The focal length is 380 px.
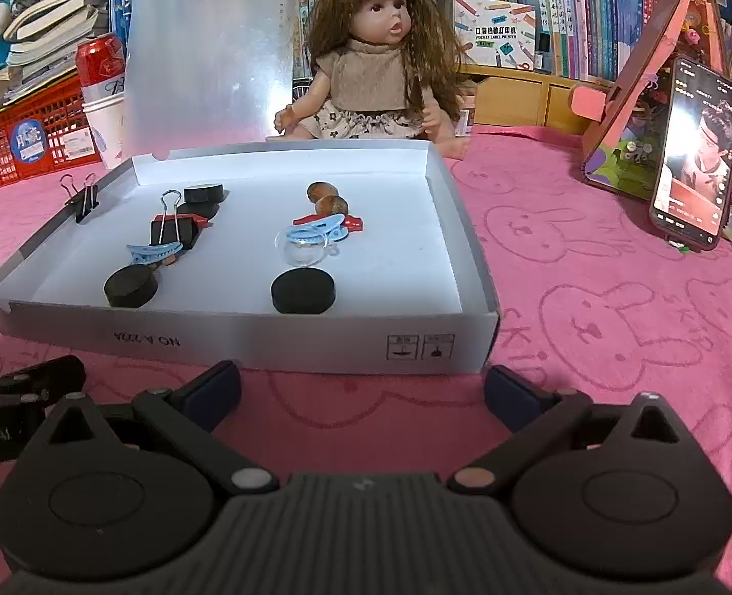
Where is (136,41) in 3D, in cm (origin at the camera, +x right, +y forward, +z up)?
(-29.4, 33.8, 32.0)

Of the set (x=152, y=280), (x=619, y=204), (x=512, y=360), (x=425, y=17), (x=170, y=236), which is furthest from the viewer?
(x=425, y=17)

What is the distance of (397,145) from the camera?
0.314 meters

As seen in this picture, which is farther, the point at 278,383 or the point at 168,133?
the point at 168,133

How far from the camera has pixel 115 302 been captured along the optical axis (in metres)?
0.186

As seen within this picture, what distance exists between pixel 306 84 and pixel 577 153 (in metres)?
0.353

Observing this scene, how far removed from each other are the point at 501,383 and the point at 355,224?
15.7 cm

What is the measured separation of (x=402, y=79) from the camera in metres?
0.364

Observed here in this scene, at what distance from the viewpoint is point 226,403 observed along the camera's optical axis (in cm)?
12.0

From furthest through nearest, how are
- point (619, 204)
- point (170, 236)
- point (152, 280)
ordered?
point (619, 204) > point (170, 236) > point (152, 280)

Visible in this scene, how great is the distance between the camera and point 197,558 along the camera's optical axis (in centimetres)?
3.8

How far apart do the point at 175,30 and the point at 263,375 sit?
0.452 metres

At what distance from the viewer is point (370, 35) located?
0.327 metres

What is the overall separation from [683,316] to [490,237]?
0.149 meters

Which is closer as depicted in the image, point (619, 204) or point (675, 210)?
point (675, 210)

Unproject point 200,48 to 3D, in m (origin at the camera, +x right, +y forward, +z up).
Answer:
(-0.202, 0.361, 0.300)

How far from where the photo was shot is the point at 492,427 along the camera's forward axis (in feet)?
0.468

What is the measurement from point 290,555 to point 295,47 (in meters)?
0.495

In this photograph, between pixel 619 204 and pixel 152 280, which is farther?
pixel 619 204

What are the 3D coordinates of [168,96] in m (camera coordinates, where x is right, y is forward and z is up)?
(-0.241, 0.372, 0.241)

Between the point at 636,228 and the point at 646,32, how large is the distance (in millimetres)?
235

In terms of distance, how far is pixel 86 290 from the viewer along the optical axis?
0.665 ft

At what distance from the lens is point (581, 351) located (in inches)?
6.71
